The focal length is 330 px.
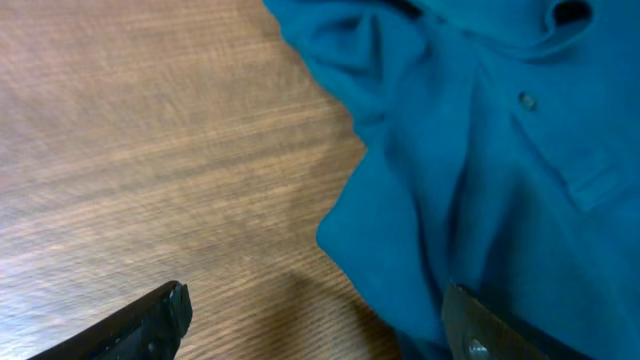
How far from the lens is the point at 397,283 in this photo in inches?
4.97

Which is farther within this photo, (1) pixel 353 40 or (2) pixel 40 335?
(1) pixel 353 40

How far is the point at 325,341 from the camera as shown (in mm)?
128

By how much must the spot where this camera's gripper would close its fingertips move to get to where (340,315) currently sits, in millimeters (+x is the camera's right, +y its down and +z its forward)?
(10, 21, 38)

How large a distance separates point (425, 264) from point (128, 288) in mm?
116

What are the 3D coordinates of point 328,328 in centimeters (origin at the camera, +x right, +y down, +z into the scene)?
(0.5, 6.0, 13.0)

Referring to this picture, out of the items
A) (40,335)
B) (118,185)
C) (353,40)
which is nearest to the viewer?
(40,335)

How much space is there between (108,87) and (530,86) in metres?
0.215

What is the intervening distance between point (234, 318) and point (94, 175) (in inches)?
3.30

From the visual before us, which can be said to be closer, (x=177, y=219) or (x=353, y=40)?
(x=177, y=219)

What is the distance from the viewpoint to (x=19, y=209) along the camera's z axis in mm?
125

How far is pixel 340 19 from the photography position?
166mm

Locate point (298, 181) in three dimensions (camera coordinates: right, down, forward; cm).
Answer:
(-0.9, 0.1, 15.4)

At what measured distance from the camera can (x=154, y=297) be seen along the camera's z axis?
78 mm

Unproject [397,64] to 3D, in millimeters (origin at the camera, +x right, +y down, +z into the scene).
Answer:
(40, -56, 159)

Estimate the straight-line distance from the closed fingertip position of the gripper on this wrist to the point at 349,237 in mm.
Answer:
39

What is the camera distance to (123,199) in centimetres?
13.4

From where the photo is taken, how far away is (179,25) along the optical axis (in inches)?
6.97

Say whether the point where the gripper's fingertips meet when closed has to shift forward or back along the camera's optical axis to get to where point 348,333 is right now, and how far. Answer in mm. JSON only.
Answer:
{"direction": "forward", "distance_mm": 36}

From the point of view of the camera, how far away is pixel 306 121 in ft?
0.551

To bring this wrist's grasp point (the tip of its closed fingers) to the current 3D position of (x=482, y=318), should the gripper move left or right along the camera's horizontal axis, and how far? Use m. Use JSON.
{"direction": "right", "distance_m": 0.038}

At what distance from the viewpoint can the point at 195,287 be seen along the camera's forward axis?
0.127m

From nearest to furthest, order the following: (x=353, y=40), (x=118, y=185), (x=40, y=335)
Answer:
(x=40, y=335) < (x=118, y=185) < (x=353, y=40)

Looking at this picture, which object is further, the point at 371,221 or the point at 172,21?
the point at 172,21

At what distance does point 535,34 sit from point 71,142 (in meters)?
0.236

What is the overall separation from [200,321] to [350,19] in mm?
156

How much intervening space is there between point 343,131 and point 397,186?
4.7 cm
